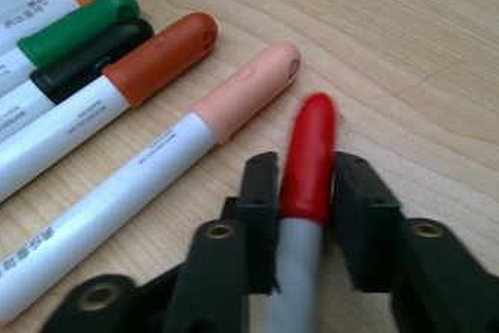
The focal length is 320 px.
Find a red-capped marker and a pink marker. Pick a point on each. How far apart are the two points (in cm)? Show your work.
Red-capped marker: at (305, 190), depth ≈ 8.5 cm
Pink marker: at (30, 270), depth ≈ 9.4 cm
Gap across the image ≈ 8.4 cm
Depth gap = 9.4 − 8.5 = 0.9 cm
Total distance = √(gap across the image² + depth gap²) = √(8.4² + 0.9²) = 8.4 cm
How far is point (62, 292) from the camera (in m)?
0.102
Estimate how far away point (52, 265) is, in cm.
9.6
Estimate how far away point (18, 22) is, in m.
0.124
